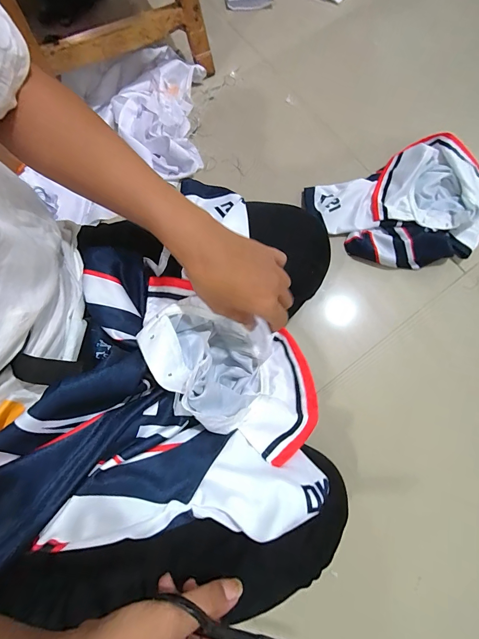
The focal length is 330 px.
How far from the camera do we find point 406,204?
55.3cm

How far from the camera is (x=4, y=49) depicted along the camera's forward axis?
10.58 inches

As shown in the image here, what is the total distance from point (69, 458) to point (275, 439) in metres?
0.21

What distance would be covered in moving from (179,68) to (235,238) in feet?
1.69

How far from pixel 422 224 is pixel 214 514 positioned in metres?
0.52

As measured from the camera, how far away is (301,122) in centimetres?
63.0

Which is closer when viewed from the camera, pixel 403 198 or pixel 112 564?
pixel 112 564

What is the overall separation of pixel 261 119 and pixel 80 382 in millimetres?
591

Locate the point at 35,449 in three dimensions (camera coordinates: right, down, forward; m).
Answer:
(-0.173, 0.110, 0.301)

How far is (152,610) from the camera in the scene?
0.906 feet

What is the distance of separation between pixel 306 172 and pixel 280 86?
20.8 centimetres

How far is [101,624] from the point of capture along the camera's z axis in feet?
0.89

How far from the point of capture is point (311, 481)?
35.7cm

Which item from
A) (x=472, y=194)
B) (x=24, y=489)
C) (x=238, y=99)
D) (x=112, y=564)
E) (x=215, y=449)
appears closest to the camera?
(x=24, y=489)

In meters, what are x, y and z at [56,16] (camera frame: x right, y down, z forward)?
(-0.388, -0.646, 0.685)

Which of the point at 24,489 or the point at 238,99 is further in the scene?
the point at 238,99

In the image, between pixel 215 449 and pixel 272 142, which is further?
pixel 272 142

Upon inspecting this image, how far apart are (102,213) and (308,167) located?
39.1cm

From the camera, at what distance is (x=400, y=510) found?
0.49 meters

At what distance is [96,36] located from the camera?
20.47 inches

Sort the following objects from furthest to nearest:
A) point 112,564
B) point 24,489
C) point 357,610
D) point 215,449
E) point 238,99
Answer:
point 238,99 → point 357,610 → point 112,564 → point 215,449 → point 24,489

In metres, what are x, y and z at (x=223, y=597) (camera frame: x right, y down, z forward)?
(-0.012, 0.235, 0.297)

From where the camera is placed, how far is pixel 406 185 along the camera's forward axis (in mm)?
551
